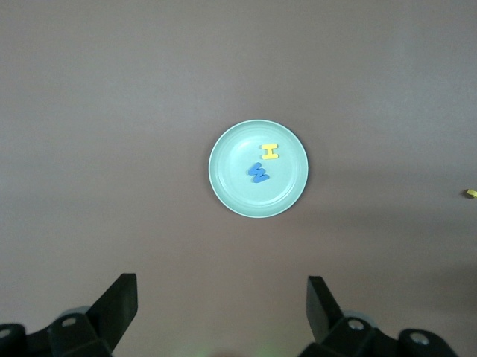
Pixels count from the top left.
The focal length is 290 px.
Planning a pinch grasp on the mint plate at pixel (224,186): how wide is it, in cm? about 20.2 centimeters
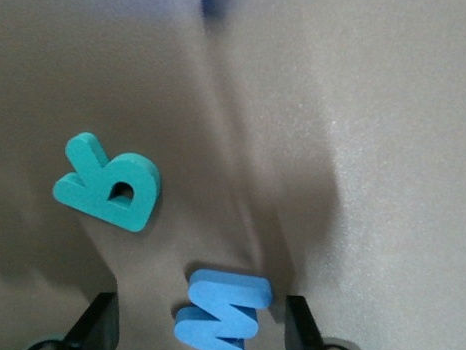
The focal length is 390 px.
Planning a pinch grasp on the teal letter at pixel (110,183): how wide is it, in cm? about 3.0 centimeters
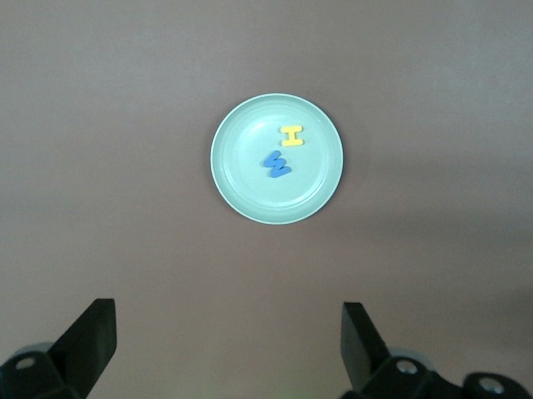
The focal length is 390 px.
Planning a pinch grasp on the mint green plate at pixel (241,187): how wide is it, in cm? about 20.2 centimeters
